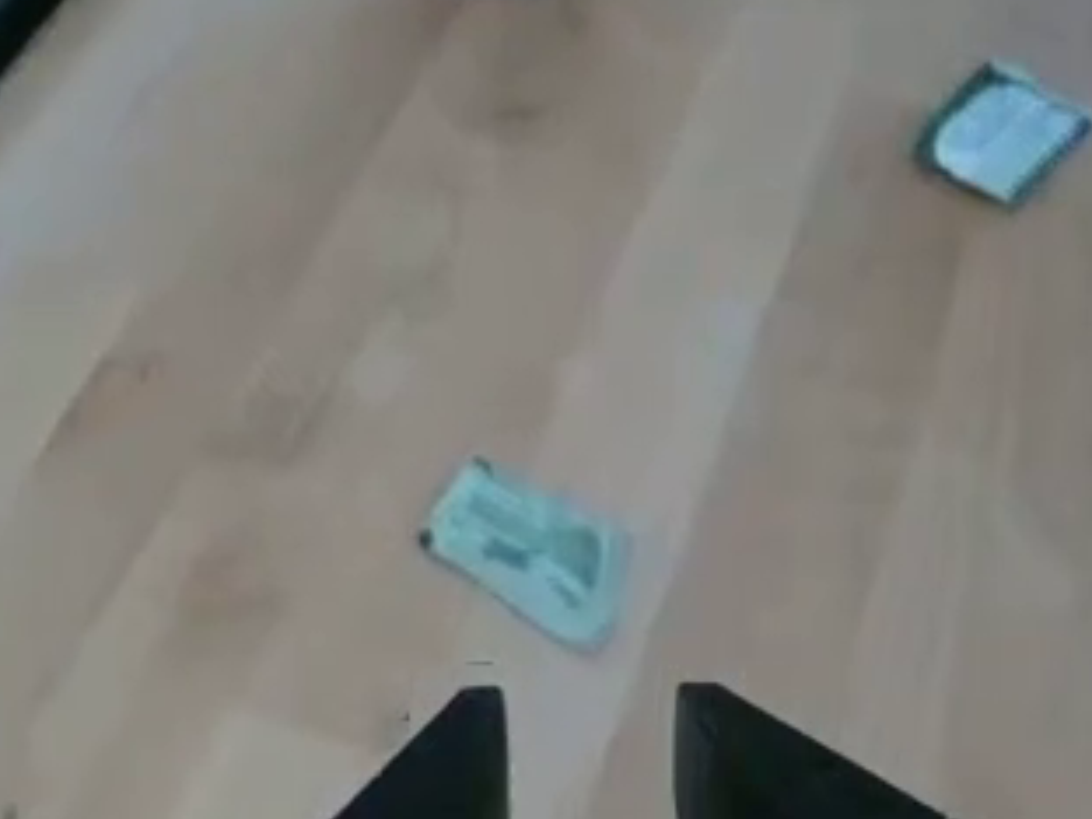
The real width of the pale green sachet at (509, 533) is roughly 3cm.
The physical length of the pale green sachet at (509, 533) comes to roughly 6cm.
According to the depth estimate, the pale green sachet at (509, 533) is 30cm from the camera.
